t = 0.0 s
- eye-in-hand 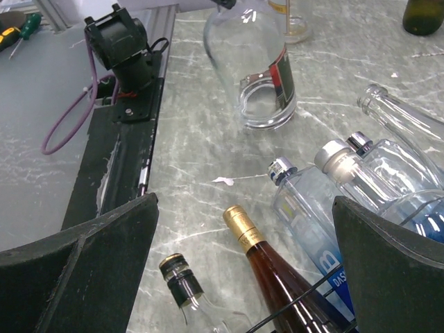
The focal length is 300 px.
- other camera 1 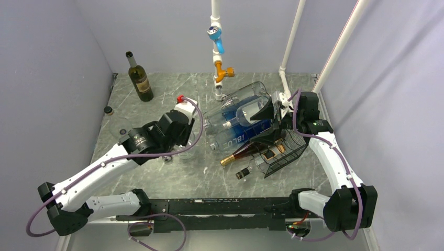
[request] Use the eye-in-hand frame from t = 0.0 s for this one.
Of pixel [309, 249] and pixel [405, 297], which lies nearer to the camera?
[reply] pixel [405, 297]
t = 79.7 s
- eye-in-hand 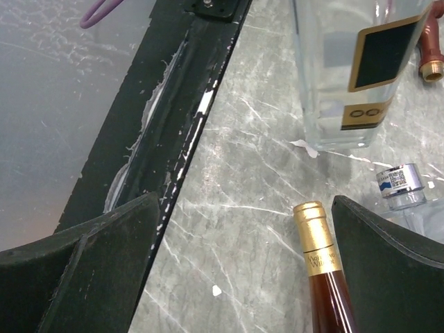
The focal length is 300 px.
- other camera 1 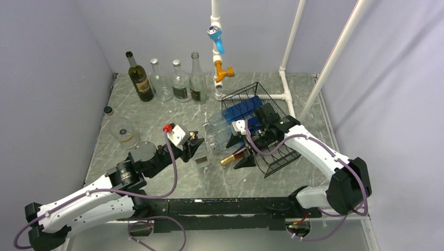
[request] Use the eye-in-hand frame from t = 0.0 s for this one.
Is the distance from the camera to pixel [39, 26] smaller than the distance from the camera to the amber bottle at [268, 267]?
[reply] no
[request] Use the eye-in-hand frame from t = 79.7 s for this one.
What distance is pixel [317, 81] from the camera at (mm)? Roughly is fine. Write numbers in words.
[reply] one hundred sixty-eight millimetres
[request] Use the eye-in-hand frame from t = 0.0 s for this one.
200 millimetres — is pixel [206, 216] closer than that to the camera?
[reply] no
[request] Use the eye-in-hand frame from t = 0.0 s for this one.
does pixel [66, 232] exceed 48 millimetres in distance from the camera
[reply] yes
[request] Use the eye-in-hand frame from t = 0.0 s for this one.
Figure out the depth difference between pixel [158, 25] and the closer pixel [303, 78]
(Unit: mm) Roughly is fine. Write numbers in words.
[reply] one hundred ninety-one millimetres
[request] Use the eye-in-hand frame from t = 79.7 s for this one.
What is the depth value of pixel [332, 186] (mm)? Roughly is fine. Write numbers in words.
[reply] three hundred eight millimetres
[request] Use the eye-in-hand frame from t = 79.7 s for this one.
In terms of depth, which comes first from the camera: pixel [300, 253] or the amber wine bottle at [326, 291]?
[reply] the amber wine bottle at [326, 291]
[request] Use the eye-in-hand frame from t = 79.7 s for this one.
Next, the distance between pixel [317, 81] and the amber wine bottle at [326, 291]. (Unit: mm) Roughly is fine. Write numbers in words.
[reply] one hundred sixty-nine millimetres
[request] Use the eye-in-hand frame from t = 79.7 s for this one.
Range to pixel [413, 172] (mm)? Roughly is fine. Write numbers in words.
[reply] two hundred twenty-six millimetres
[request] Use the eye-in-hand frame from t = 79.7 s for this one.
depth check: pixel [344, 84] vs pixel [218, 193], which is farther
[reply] pixel [218, 193]
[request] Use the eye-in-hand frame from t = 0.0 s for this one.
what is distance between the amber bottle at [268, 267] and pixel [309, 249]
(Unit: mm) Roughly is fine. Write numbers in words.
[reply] fifty millimetres
